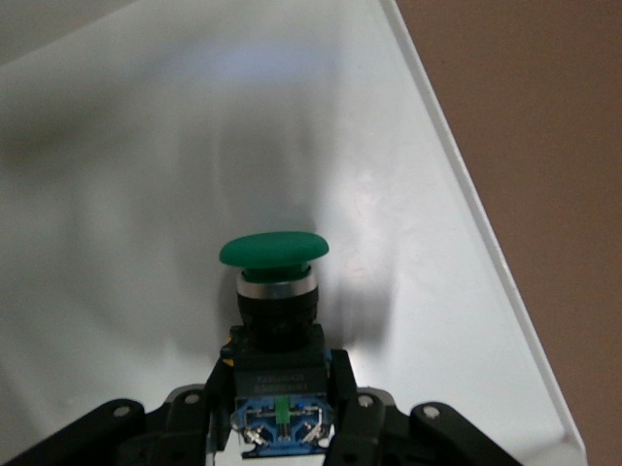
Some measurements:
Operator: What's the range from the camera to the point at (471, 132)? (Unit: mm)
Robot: The point at (471, 132) sits about 221 mm away.
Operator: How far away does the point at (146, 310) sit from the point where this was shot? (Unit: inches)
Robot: Its depth is about 6.3 in.
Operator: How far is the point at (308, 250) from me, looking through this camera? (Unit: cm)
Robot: It's roughly 13.4 cm from the lens.
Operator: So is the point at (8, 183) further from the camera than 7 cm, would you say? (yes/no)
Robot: yes
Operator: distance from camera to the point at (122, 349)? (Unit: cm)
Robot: Looks like 16.0 cm.
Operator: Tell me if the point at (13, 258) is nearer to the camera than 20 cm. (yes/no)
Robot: yes
